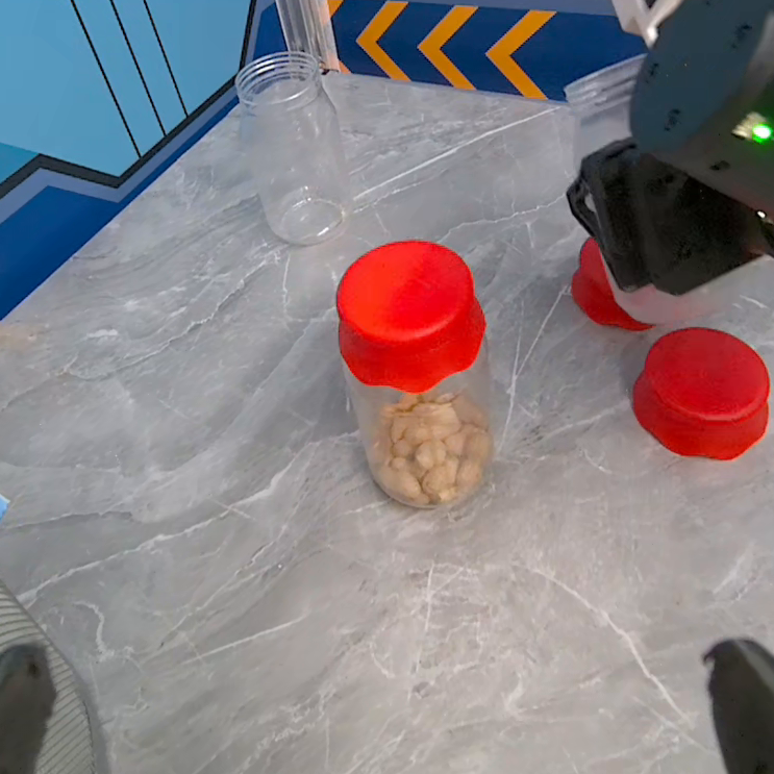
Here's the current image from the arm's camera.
Ignore everything else; how wide is the red lid at pixel (409,314)?

6.5 cm

